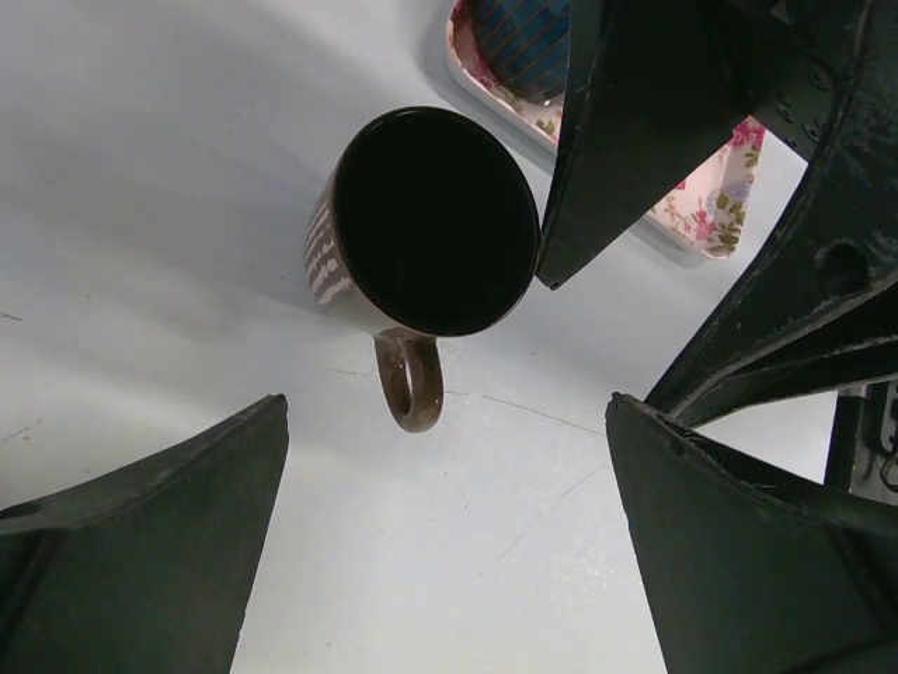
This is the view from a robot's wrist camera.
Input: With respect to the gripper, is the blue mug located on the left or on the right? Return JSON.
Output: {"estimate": "right"}
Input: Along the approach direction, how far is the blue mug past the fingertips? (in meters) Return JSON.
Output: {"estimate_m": 0.179}
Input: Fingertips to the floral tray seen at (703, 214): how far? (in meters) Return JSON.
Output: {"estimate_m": 0.263}
